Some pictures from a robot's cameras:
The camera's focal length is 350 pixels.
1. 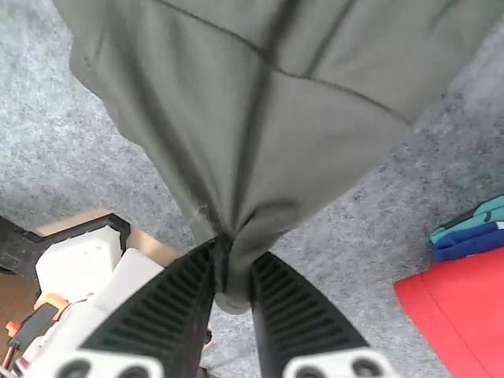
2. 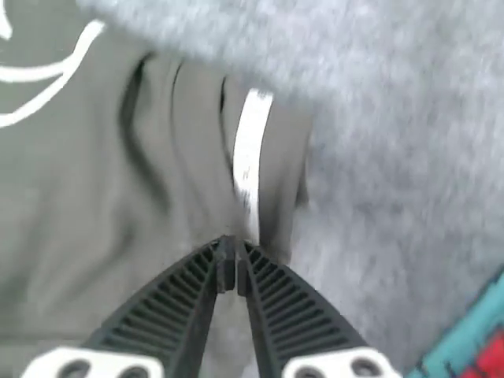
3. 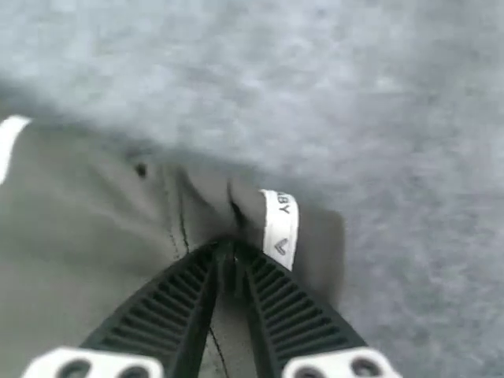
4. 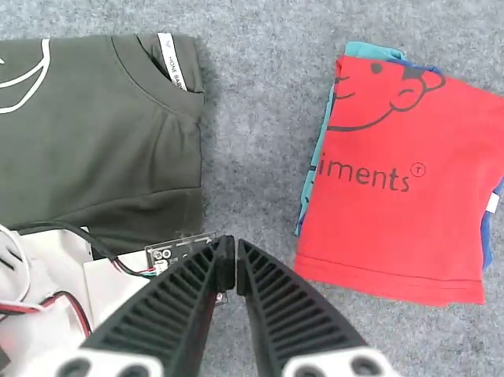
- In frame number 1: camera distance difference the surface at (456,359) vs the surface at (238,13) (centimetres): 4.9
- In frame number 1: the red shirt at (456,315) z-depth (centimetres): 18.4
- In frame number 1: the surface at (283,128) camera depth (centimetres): 15.4
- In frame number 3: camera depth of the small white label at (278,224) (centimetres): 11.5
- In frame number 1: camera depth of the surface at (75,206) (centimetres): 22.5
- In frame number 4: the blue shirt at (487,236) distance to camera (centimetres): 28.7
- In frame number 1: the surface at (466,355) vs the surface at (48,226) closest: surface at (466,355)
